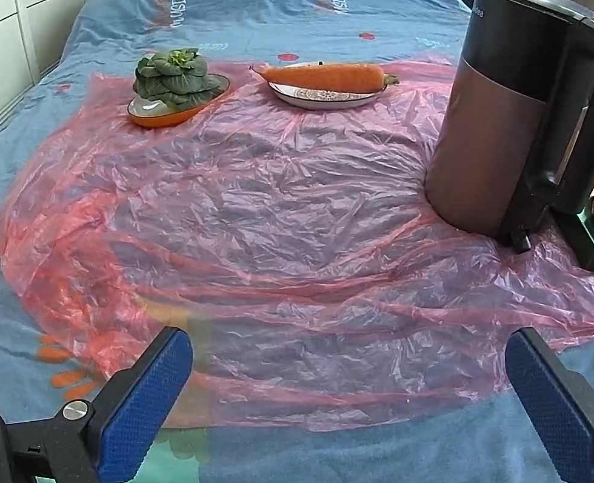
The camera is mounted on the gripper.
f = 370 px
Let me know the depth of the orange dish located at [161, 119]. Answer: 49.4 centimetres
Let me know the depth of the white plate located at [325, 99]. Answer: 51.7 centimetres
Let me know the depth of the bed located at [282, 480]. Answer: 19.8 centimetres
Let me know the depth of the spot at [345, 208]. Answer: 36.1 centimetres
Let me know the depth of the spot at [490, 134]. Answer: 27.5 centimetres
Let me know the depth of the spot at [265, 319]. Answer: 28.2 centimetres
